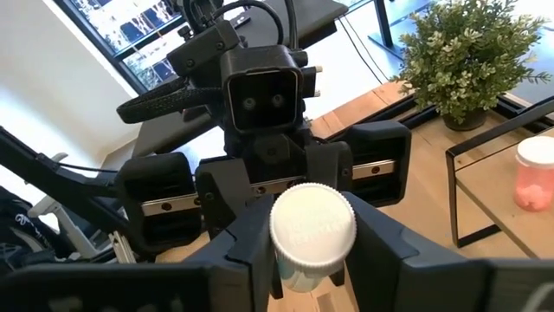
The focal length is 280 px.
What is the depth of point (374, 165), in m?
0.176
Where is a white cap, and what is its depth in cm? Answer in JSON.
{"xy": [312, 227], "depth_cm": 8.4}
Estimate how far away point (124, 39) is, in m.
2.882
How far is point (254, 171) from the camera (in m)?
0.171
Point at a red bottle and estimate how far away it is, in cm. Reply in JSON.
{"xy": [532, 174], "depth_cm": 19.9}
